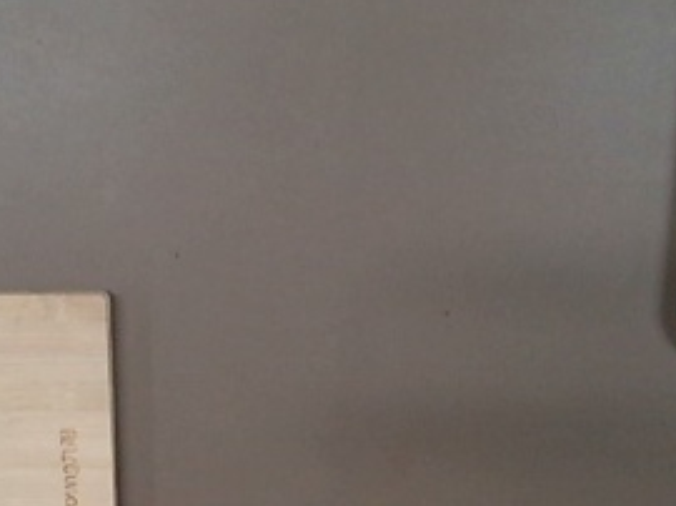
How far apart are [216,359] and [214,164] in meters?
0.12

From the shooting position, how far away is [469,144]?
59.5cm

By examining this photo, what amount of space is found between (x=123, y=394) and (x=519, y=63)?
1.010 feet

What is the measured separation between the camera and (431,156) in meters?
0.59

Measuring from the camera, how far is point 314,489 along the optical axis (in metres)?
0.61

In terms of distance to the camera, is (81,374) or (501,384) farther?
(501,384)

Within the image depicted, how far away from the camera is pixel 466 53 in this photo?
590 mm

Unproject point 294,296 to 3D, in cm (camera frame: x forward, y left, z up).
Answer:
(59.5, 2.8, -2.7)

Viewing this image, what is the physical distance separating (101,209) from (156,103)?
0.231 feet

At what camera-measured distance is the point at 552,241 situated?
60.5 centimetres

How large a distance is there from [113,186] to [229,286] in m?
0.09

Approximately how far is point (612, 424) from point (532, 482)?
0.06 metres

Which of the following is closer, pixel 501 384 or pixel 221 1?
pixel 221 1

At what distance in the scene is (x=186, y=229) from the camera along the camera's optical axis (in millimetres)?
585

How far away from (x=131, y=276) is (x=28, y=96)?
122mm

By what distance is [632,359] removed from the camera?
61.7cm

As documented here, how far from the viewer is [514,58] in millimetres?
593

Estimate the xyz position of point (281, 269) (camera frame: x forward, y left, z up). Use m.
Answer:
(0.593, 0.035, -0.011)

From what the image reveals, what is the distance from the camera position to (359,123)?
1.931 ft

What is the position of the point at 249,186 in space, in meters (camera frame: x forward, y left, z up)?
(0.586, 0.054, 0.039)
